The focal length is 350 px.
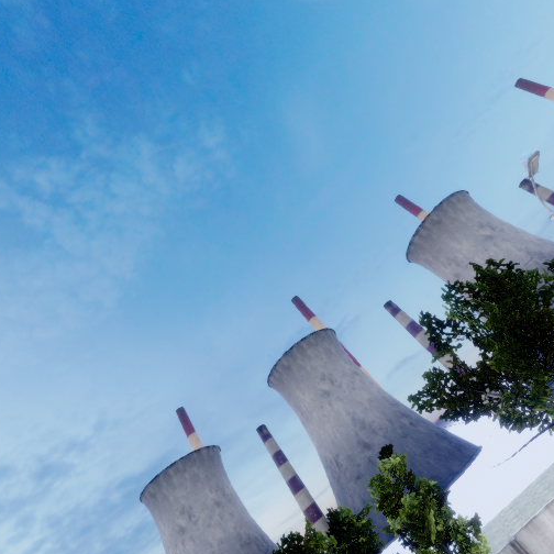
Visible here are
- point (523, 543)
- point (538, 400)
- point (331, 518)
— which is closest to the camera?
point (523, 543)

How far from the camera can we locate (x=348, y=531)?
17316 millimetres

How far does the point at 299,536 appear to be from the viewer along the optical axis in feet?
56.5

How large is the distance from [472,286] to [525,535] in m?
8.89

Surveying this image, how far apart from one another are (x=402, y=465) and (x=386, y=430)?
69.8 meters

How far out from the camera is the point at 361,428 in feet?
267

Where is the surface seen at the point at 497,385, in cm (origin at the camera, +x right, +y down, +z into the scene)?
(973, 473, 1553)

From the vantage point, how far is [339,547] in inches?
661

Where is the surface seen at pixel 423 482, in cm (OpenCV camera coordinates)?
(657, 906, 1598)

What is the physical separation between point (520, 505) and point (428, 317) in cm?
2178

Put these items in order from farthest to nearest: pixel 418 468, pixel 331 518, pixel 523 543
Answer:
pixel 418 468 > pixel 331 518 > pixel 523 543

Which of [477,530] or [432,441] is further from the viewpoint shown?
[432,441]

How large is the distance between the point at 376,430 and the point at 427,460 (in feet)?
37.0

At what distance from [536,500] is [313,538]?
19.6 metres

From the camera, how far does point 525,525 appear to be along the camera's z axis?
33.8 feet

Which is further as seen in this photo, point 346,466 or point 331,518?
point 346,466

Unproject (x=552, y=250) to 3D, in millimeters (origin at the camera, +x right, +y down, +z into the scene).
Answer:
(61788, -6106, 77264)

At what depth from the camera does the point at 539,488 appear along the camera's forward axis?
2743cm

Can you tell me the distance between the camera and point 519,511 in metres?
26.7

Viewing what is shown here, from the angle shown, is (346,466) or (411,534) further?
(346,466)

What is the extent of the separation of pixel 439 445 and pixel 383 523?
1920 centimetres

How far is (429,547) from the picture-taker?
1499cm

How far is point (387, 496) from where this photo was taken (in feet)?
52.6
